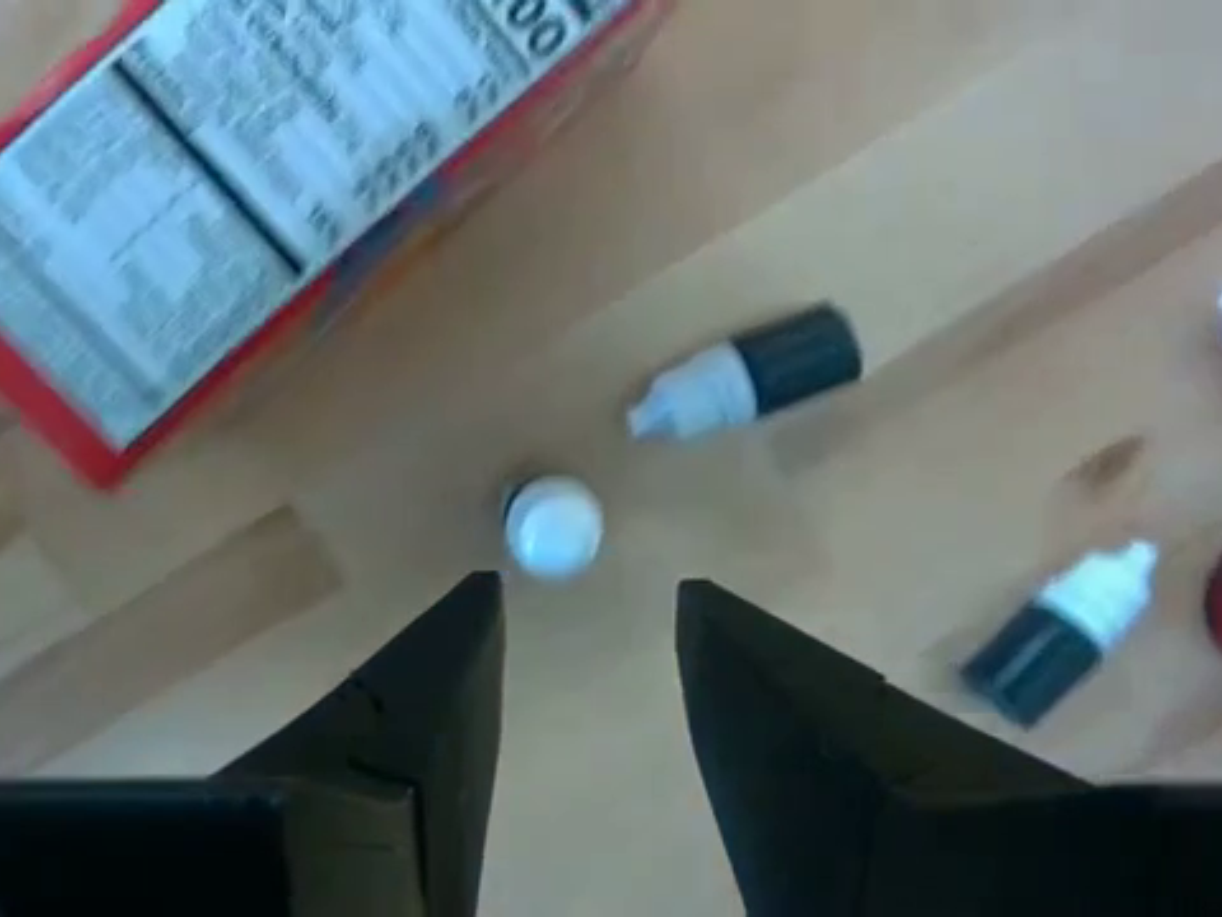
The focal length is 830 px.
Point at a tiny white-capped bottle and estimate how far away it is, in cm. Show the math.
Pixel: (551, 526)
Endpoints: (553, 477), (553, 579)
Size in pixels = 579 − 477 = 102 px
Real size ≈ 2.0 cm
Distance from the camera = focal length × real size / size in pixels = 830 × 2.0 / 102 = 16.3 cm
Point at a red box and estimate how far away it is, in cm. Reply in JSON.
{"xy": [268, 177], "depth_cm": 10.1}
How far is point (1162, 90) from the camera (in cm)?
18.0
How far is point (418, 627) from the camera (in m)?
0.089
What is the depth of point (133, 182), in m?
0.101
